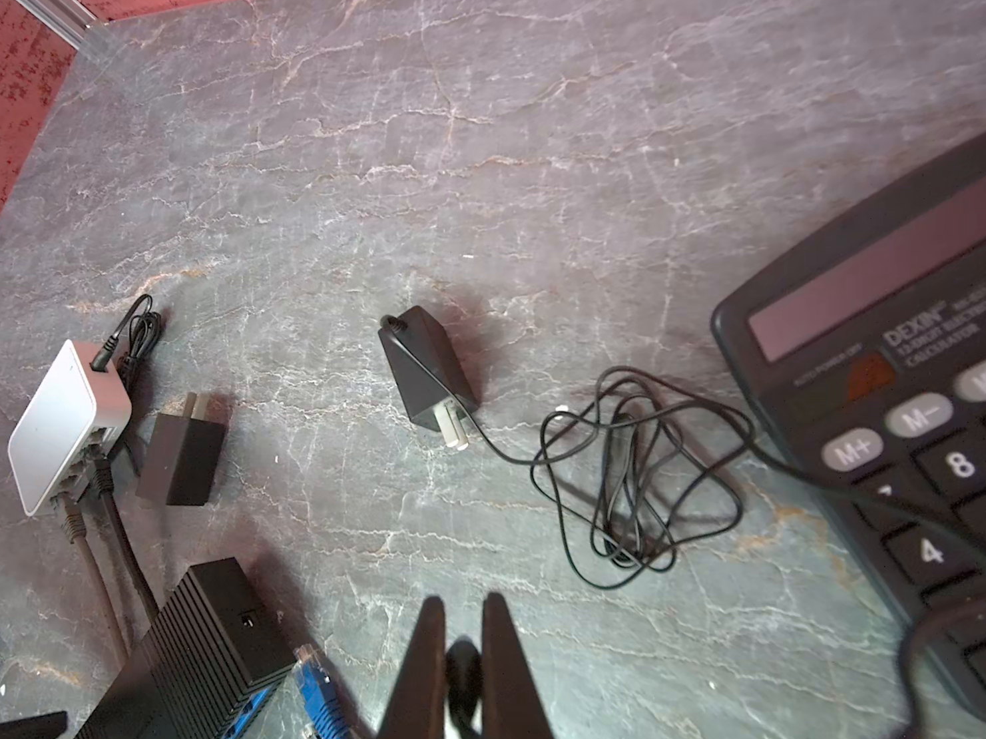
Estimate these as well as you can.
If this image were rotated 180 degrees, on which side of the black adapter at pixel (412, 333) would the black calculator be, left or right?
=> left
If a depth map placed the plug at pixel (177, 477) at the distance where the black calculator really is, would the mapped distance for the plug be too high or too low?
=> too low
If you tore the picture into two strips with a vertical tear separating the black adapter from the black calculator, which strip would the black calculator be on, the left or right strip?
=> right
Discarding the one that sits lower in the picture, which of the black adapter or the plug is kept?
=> the black adapter
